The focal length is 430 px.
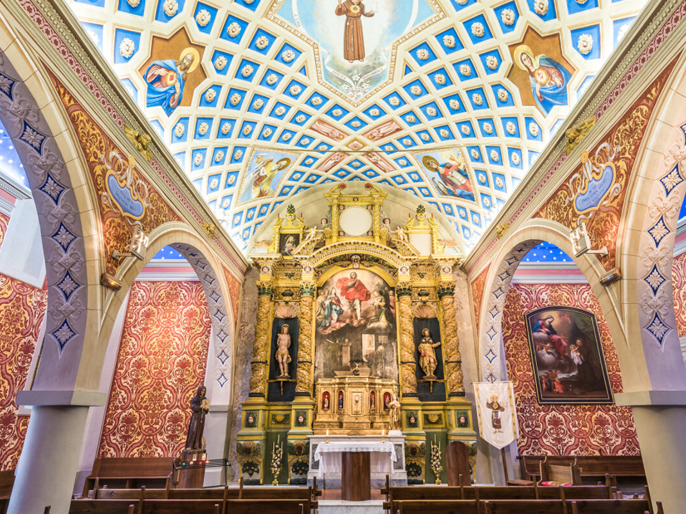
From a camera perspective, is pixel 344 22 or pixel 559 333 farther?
pixel 559 333

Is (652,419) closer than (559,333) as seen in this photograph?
Yes

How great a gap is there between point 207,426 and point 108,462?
2856mm

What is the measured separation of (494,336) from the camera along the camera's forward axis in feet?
42.0

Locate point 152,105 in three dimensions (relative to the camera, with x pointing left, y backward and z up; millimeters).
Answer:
(3574, -8299, 2851)

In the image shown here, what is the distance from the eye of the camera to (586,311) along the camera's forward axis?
46.2 ft

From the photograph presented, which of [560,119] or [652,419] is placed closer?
[652,419]

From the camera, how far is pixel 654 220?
6.06 m

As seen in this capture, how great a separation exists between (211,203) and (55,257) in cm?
572

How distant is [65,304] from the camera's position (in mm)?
6486

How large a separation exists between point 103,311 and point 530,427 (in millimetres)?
12145

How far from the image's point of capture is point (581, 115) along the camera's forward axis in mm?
7513

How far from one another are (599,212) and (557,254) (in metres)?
8.13

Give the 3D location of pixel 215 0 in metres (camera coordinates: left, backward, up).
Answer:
(2.28, -7.90, 4.63)

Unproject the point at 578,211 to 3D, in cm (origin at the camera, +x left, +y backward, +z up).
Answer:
(-418, -755, 81)

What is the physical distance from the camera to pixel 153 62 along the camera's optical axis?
7.81m

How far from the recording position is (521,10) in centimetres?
762

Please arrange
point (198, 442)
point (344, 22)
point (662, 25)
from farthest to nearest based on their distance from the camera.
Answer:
1. point (198, 442)
2. point (344, 22)
3. point (662, 25)

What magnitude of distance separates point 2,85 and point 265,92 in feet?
19.1

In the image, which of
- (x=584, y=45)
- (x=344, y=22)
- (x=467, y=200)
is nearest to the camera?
(x=584, y=45)

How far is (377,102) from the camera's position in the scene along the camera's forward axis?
1132 centimetres

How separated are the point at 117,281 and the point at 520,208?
28.3 ft

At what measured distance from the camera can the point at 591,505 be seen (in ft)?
16.4
